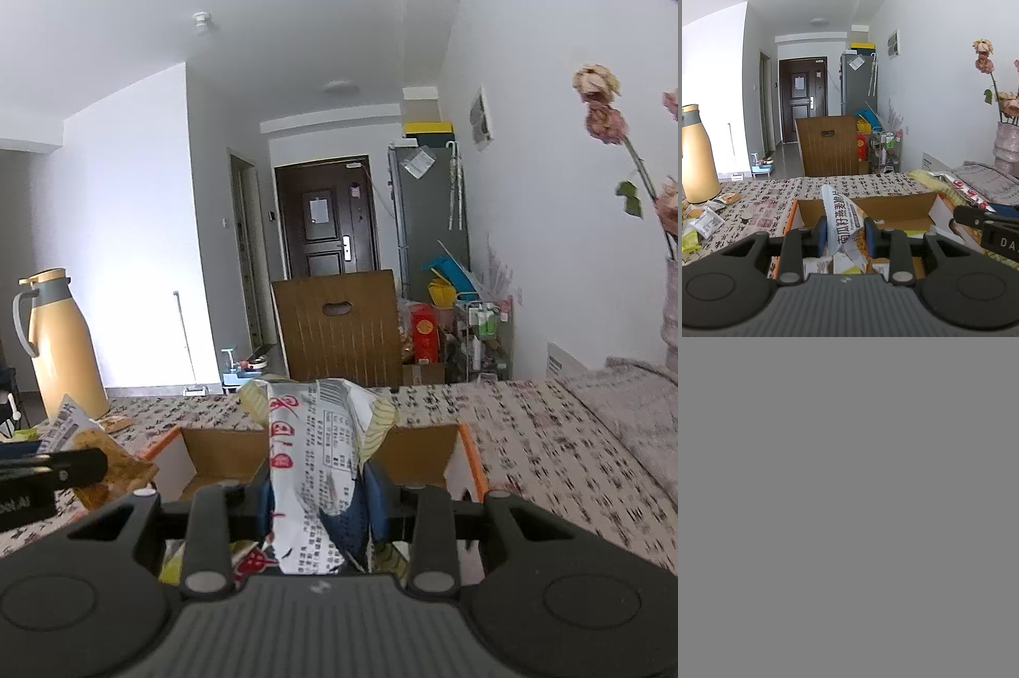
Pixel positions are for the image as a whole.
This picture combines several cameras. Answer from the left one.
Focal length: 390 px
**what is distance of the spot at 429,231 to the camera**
293.0 centimetres

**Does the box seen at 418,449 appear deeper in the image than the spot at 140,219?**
nope

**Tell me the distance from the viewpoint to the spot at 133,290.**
278.2 centimetres

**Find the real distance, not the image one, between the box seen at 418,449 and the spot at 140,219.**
296.4 centimetres

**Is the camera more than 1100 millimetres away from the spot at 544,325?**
yep

